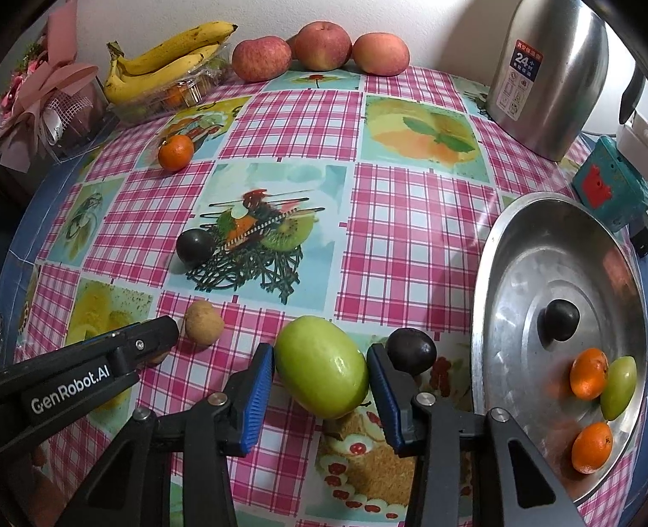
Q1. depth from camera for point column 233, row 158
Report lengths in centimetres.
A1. Around 20.7 cm.

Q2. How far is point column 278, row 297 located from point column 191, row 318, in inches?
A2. Around 2.1 in.

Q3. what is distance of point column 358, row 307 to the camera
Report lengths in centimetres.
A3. Around 14.7 cm.

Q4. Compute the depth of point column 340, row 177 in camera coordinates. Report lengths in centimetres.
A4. Around 18.9 cm.

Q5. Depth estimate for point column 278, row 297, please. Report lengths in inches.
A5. Around 6.0 in.

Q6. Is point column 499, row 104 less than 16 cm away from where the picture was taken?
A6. No.

